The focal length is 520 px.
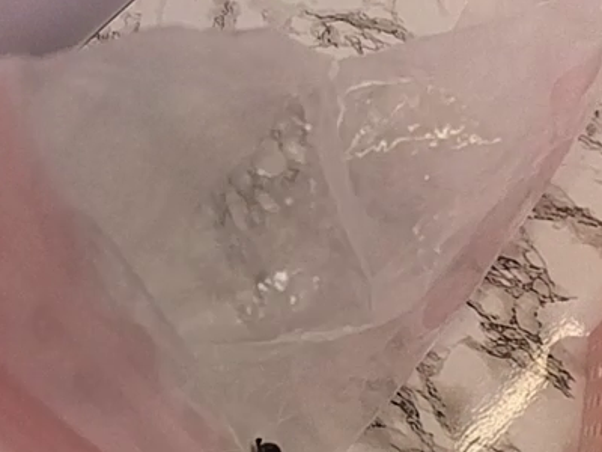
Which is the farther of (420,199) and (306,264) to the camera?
(420,199)

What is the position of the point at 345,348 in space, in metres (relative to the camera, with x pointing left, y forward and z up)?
(-0.025, 0.275, -0.066)

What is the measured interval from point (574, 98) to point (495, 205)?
0.101 metres

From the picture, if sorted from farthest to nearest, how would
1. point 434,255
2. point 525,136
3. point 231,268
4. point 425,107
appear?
1. point 425,107
2. point 525,136
3. point 434,255
4. point 231,268

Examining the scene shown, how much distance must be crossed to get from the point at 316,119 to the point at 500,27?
0.168m

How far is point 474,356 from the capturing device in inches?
11.33

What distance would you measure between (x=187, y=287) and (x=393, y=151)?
16.0cm

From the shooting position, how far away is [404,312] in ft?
0.947

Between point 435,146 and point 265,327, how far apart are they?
16.4cm

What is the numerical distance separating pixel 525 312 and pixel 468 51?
7.48 inches

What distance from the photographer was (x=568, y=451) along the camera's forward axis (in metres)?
0.250

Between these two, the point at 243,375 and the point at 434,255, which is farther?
the point at 434,255

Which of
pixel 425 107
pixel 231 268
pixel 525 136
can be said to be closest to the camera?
pixel 231 268

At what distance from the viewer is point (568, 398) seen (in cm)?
26.2

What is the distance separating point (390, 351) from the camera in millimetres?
282

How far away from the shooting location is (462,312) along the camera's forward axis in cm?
30.0

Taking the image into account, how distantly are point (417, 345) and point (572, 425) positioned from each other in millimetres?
105

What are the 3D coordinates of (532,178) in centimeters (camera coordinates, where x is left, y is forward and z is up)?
(-15.3, 31.9, 3.0)

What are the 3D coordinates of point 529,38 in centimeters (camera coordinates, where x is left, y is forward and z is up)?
(-17.4, 34.6, 13.6)

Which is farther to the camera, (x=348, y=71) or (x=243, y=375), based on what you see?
(x=348, y=71)

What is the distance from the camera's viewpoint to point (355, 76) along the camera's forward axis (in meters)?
0.368

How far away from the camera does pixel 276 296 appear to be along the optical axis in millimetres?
277

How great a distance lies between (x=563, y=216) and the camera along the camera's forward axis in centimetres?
30.5
